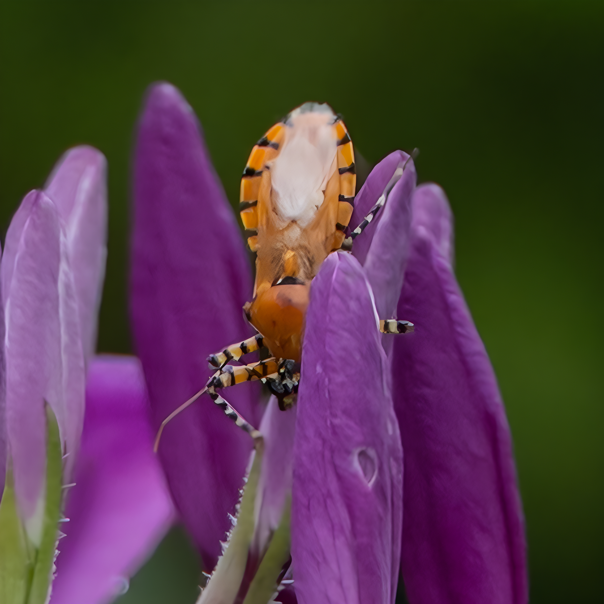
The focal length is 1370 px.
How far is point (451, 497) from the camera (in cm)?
5.5
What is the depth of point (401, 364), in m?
0.055
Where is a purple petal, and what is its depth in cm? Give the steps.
Pixel: (188, 311)
Opposite edges: (163, 83), (210, 565)
Size in the image = sqrt((210 - 163)**2 + (565 - 83)**2) = 484 px
True size ~ 2.2 cm
Distance = focal length * true size / size in the image = 1370 * 2.2 / 484 = 6.2 cm
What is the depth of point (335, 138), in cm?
5.4
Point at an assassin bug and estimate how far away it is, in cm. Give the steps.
Pixel: (290, 245)
Opposite edges: (244, 428), (326, 105)
Size in the image = sqrt((326 - 244)**2 + (428 - 105)**2) = 333 px
True size ~ 1.3 cm
Distance = focal length * true size / size in the image = 1370 * 1.3 / 333 = 5.3 cm
